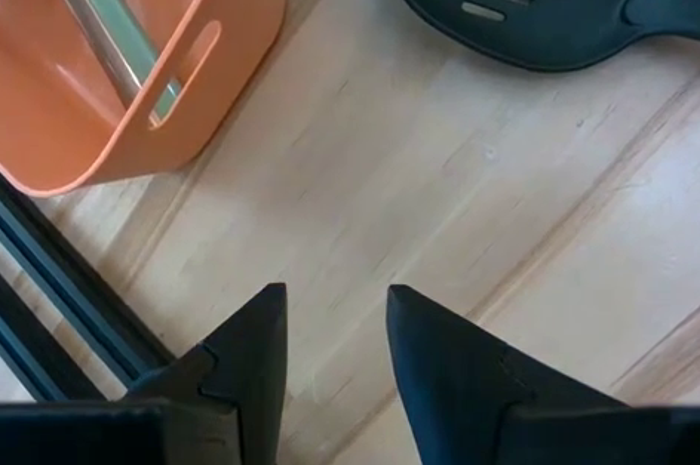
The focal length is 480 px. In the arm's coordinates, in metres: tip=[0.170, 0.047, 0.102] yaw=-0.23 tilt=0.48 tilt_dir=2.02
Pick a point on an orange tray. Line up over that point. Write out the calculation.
Orange tray: at (39, 83)
Going straight down, the gripper lands at: (395, 267)
Gap right in the image ≈ -0.193 m
Gap up in the image ≈ 0.099 m
Image right, in the arm's axes = (cos(yaw), sin(yaw)) = (cos(-0.23), sin(-0.23)) = (0.974, -0.228)
Image up, in the arm's axes = (-sin(yaw), cos(yaw)) = (0.228, 0.974)
Move = gap right * image right + gap up * image up = -0.193 * (0.974, -0.228) + 0.099 * (0.228, 0.974) = (-0.165, 0.140) m
Target = tip + move = (0.170, 0.047) + (-0.165, 0.140) = (0.005, 0.187) m
Distance to move = sqrt((-0.165)^2 + 0.140^2) = 0.216 m
Lined up already (within 0.02 m)? 0.216 >= 0.02, so no
